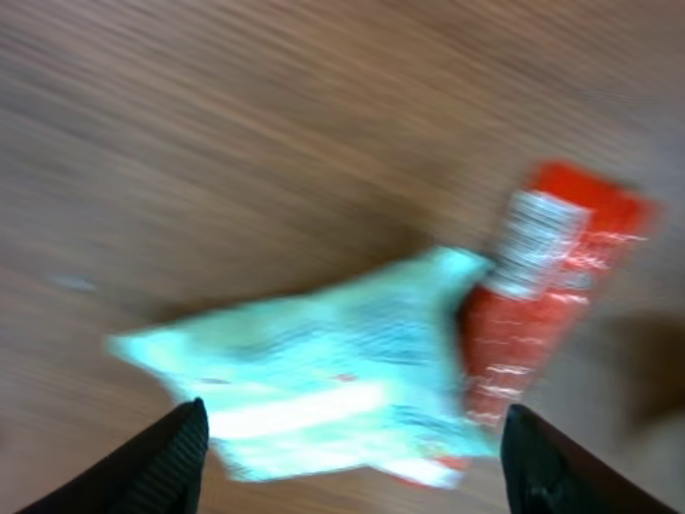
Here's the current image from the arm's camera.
delta to the red snack packet located at (578, 216) (gripper frame) (mm): 69 right; 23 up; 63 forward
